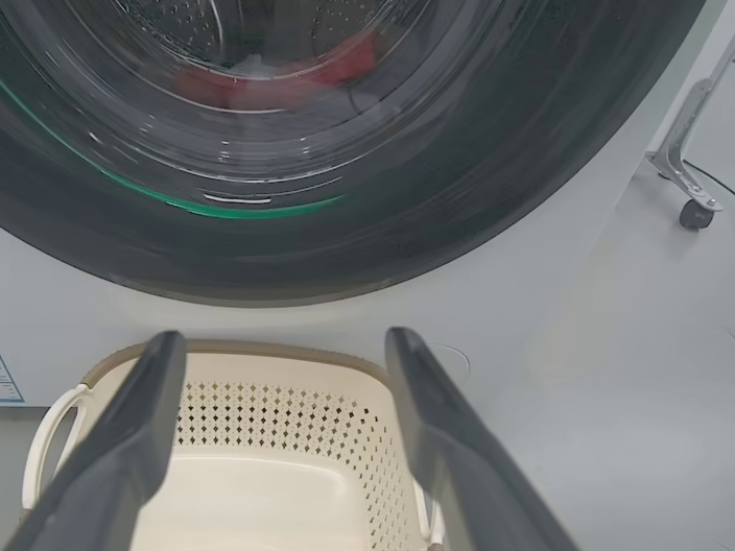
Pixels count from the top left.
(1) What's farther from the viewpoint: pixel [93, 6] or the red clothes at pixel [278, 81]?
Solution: red clothes at pixel [278, 81]
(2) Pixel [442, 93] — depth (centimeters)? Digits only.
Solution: 33.5
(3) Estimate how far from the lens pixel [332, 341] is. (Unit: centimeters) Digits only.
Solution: 45.8
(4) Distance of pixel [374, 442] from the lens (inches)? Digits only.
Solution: 17.3
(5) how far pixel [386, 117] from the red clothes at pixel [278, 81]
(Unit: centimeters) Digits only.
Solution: 7.6
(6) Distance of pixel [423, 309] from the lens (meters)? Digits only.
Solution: 0.465
